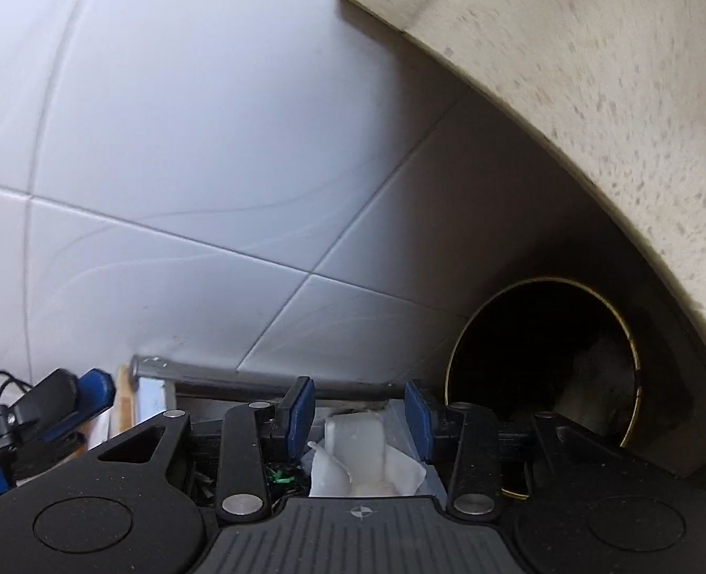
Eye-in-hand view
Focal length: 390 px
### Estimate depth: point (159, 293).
31.8cm

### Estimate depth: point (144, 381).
33.4cm

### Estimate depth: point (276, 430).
8.8cm

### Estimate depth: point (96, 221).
25.0cm

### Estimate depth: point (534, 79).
11.1cm

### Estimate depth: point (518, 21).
11.8cm

